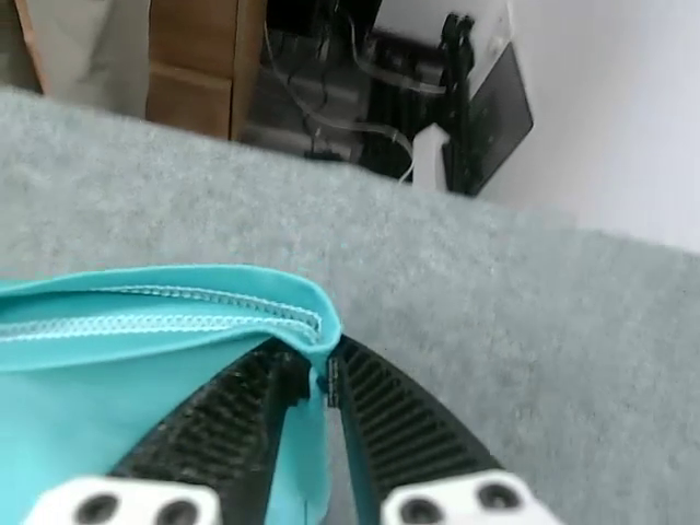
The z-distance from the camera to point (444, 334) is 29 cm.
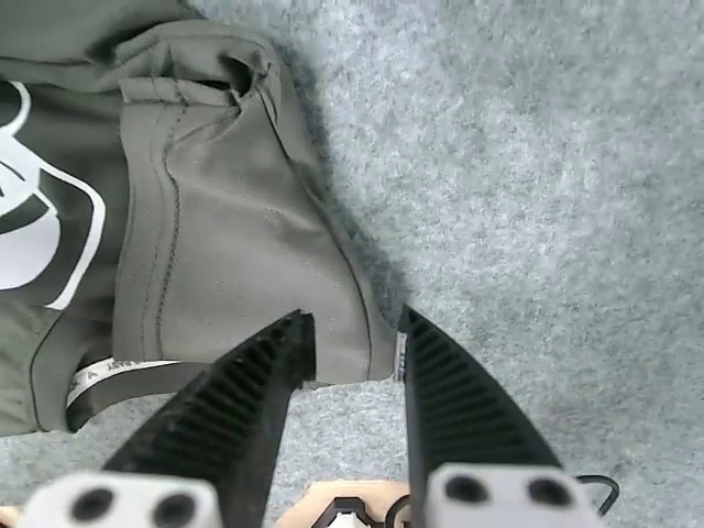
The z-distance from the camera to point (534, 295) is 20 cm.
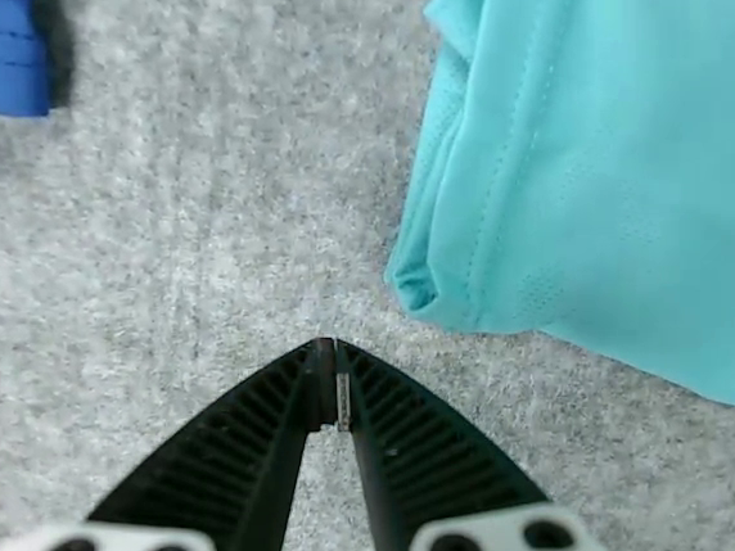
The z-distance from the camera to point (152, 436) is 17 cm.
